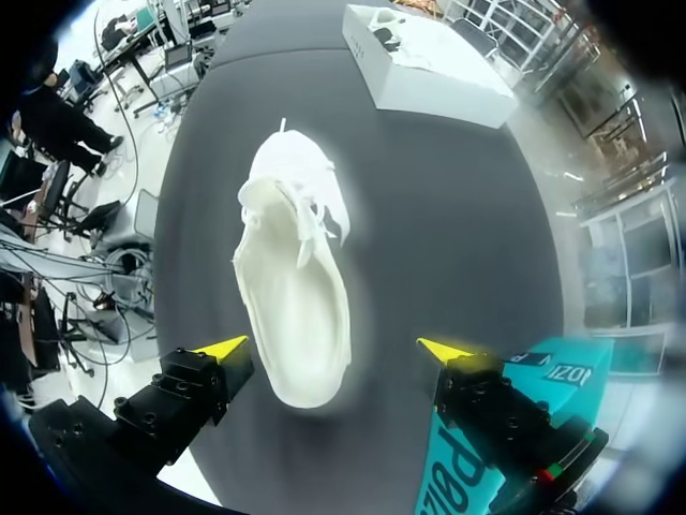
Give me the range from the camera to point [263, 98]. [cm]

The depth is 30.7 cm.

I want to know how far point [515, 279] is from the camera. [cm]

Around 27.4 cm.

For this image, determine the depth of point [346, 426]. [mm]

The depth is 226 mm.

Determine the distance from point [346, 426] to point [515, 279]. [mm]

Roughly 326 mm.

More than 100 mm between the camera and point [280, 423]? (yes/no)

Yes.

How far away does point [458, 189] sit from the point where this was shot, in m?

Depth: 0.292 m.

